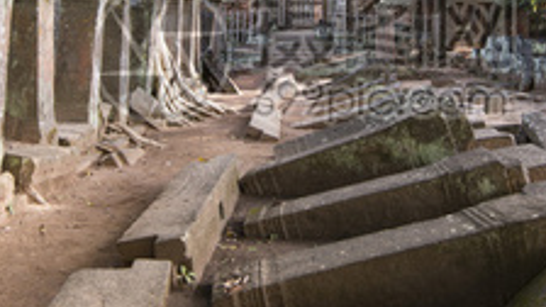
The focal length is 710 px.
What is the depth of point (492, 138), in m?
4.453
